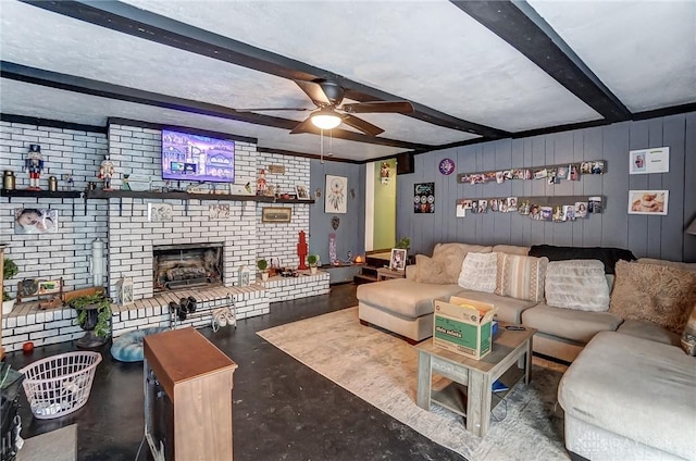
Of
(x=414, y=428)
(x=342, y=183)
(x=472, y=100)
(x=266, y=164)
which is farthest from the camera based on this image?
(x=342, y=183)

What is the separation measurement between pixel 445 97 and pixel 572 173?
1914 millimetres

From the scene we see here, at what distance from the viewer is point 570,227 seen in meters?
3.79

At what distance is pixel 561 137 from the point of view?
12.5ft

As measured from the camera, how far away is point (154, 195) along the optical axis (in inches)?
147

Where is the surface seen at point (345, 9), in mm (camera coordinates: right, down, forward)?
(-13, -1083, 1630)

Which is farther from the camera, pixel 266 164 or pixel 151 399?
pixel 266 164

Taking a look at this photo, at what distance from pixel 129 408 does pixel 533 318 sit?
332 cm

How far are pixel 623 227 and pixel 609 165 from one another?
661 millimetres

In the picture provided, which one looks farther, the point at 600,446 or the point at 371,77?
the point at 371,77

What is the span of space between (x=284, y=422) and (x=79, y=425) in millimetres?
1294

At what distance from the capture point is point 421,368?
2.35 m

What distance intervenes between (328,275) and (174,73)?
381cm

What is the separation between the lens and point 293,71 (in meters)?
2.22

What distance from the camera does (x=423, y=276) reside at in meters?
4.12

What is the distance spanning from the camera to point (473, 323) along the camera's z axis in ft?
7.11

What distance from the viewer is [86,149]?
3.87 m

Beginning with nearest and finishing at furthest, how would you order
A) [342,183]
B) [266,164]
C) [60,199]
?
1. [60,199]
2. [266,164]
3. [342,183]

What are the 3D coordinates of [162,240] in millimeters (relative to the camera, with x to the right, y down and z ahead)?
(-2204, 123, 3959)

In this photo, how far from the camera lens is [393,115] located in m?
3.45

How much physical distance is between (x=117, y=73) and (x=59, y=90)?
2.55ft

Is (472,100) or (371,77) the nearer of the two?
(371,77)

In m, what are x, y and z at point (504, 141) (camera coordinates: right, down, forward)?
(2.03, -1.15, 4.34)
